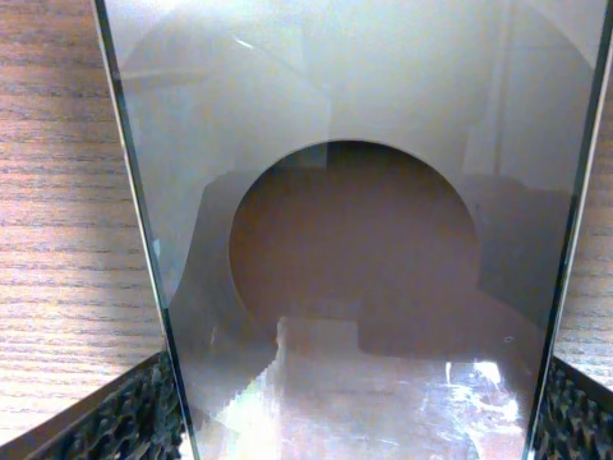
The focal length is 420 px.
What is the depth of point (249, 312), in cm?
8.3
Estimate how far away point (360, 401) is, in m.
0.09
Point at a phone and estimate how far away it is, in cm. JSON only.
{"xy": [356, 133], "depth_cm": 7.0}
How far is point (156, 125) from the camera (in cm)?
7.0
